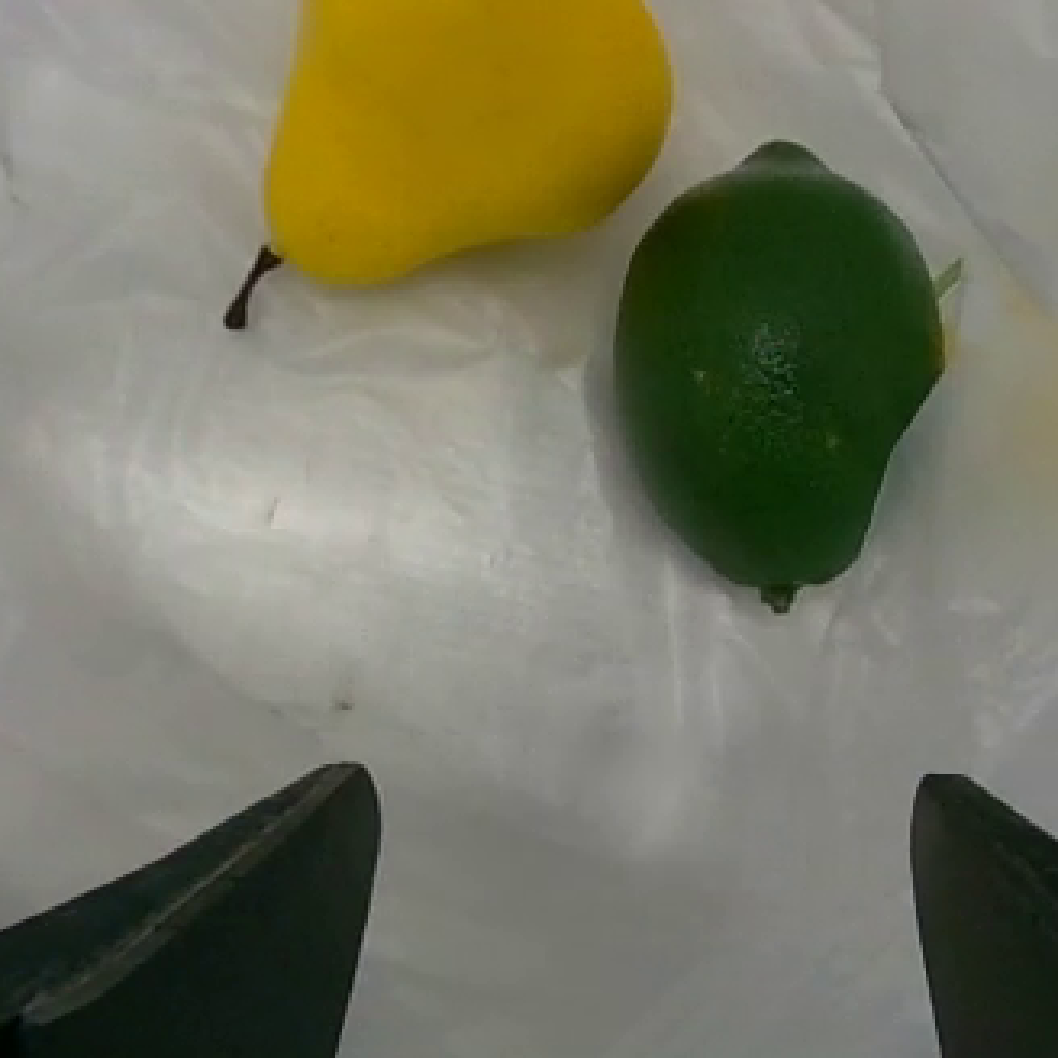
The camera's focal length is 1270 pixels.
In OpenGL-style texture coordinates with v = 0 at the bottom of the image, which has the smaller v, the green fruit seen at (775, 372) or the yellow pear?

the green fruit

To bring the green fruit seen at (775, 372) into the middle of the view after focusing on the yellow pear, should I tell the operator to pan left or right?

right

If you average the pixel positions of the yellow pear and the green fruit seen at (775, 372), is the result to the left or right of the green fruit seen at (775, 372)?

left

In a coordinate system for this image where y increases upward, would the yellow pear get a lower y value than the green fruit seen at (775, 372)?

no

